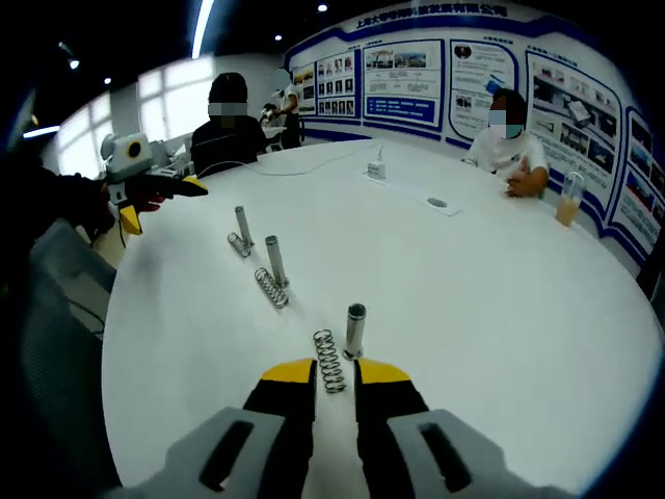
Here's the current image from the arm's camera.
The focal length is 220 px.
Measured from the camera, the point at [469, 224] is 13 inches away.
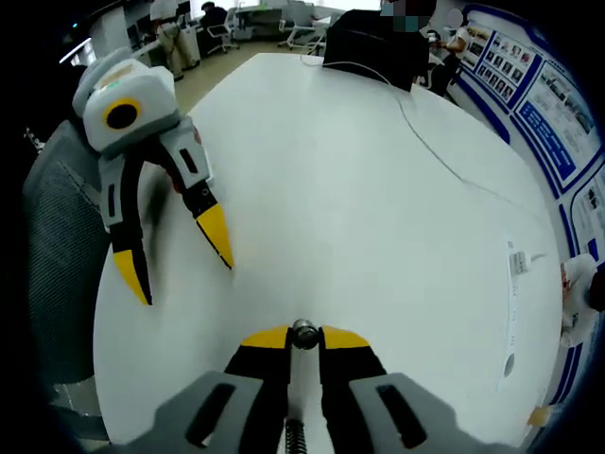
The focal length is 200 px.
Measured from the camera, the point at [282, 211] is 8 inches away.
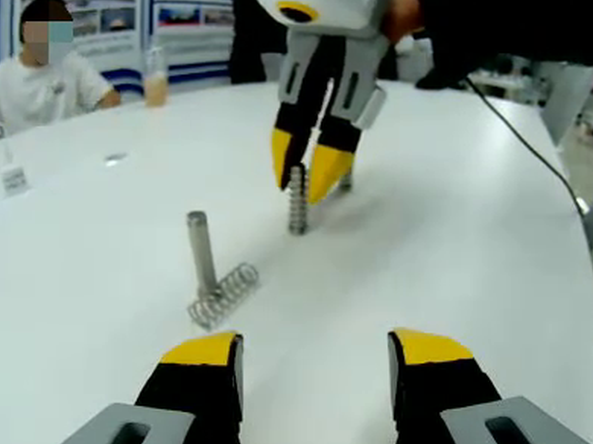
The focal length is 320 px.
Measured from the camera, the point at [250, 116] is 26 inches away.
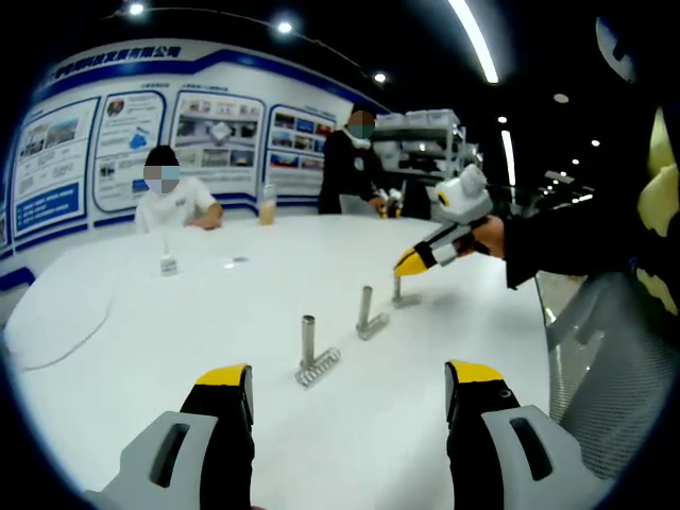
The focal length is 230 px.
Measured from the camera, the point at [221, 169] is 70 inches away.
